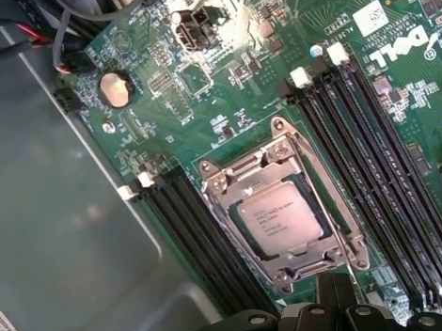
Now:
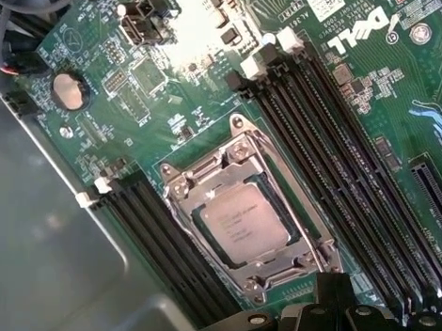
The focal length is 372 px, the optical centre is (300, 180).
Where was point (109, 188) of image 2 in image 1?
[152, 182]
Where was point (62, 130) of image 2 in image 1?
[105, 125]
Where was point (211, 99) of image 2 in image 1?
[254, 102]
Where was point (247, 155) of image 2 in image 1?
[287, 156]
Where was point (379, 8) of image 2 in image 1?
[420, 27]
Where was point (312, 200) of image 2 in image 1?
[345, 199]
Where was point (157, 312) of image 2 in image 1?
[188, 301]
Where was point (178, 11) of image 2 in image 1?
[225, 19]
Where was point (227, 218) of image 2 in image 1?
[263, 213]
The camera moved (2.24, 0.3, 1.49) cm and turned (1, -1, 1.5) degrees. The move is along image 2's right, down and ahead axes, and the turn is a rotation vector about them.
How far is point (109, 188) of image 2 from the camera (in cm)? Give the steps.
Same point in image 1: (152, 182)
Lens distortion: small
Corrected for the turn = (152, 182) rotated by (-1, 1, -1.5) degrees = (160, 192)
Shift in x = 160 − 109 = 51 px
Pixels from centre = 160 − 300 = -140 px
Depth = (focal length × move right − pixels from centre × move ahead) ÷ shift = (372 × 2.24 − (-140) × 1.49) ÷ 51 = (833.28 − (-208.6)) ÷ 51 = 1041.88 ÷ 51 = 20.4 cm
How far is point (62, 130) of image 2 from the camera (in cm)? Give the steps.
Same point in image 1: (105, 125)
Lens distortion: small
Corrected for the turn = (105, 125) rotated by (-1, 1, -1.5) degrees = (112, 137)
Shift in x = 112 − 62 = 50 px
Pixels from centre = 112 − 300 = -188 px
Depth = (focal length × move right − pixels from centre × move ahead) ÷ shift = (372 × 2.24 − (-188) × 1.49) ÷ 50 = (833.28 − (-280.12)) ÷ 50 = 1113.4 ÷ 50 = 22.3 cm
